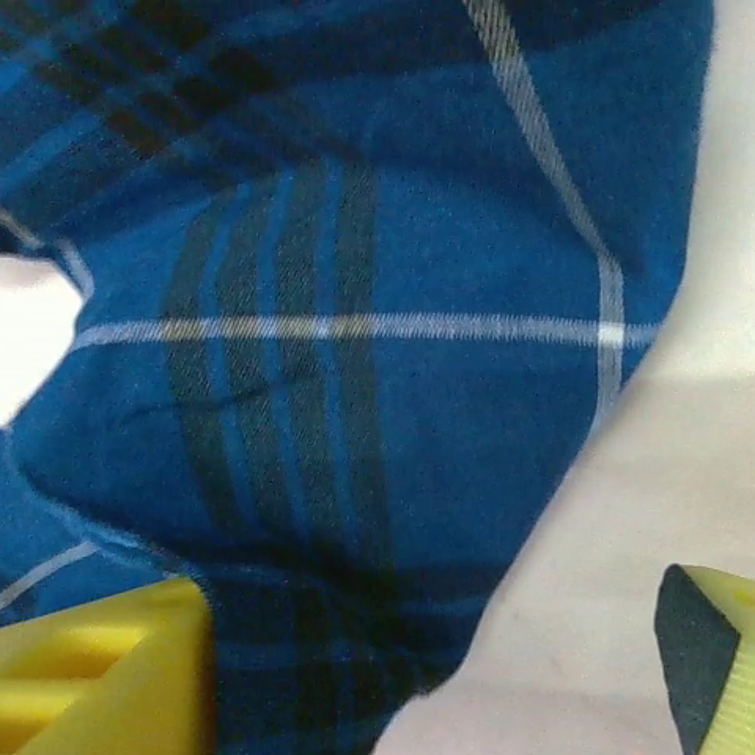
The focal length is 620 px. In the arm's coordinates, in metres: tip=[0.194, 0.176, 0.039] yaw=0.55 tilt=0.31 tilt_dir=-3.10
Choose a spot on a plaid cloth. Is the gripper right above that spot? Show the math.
Plaid cloth: at (368, 236)
Where the gripper would land: (494, 526)
Gap right in the image ~ -0.022 m
Gap up in the image ~ 0.051 m
Image right, in the arm's axes = (cos(yaw), sin(yaw)) = (cos(0.55), sin(0.55)) = (0.853, 0.523)
Image up, in the arm's axes = (-sin(yaw), cos(yaw)) = (-0.523, 0.853)
Move = gap right * image right + gap up * image up = -0.022 * (0.853, 0.523) + 0.051 * (-0.523, 0.853) = (-0.045, 0.032) m
Target = tip + move = (0.194, 0.176) + (-0.045, 0.032) = (0.149, 0.208) m
Length of the move = sqrt((-0.045)**2 + 0.032**2) = 0.055 m
Lined up (within 0.02 m)? 0.055 >= 0.02, so no
